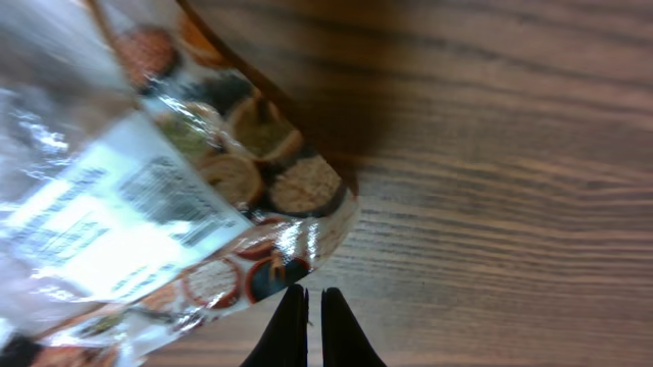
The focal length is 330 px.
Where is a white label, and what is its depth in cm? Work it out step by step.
Pixel: (128, 219)
Opposite edges: (69, 167), (168, 280)
Size in the image = √((168 − 69)² + (280 − 167)²) = 150 px
True size ≈ 3.9 cm
Depth = focal length × true size / size in the image = 330 × 3.9 / 150 = 8.6 cm
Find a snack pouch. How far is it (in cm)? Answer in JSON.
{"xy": [178, 208], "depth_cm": 8.2}
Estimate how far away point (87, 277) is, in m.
0.089
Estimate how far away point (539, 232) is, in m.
0.113
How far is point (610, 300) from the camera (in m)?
0.126
